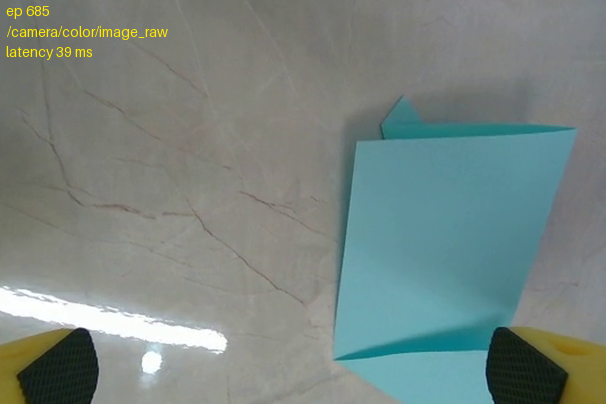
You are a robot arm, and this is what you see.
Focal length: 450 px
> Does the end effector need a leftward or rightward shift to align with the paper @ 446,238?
right
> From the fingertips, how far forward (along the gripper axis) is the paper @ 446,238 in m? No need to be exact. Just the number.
0.09
